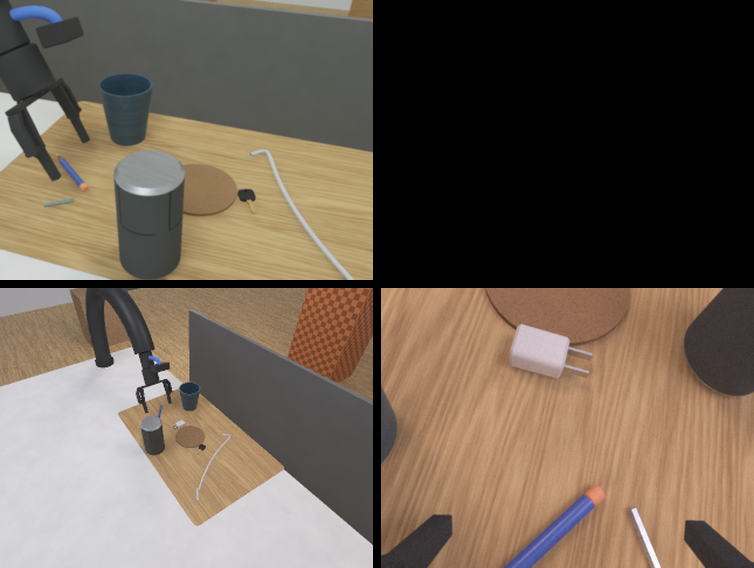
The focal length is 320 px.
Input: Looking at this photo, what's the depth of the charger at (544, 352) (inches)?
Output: 7.3 in.
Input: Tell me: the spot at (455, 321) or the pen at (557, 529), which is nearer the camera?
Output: The pen at (557, 529).
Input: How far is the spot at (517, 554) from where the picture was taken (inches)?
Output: 6.5 in.
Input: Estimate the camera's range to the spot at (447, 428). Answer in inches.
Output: 7.0 in.
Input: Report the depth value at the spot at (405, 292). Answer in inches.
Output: 7.8 in.
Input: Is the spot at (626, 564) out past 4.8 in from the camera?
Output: Yes.
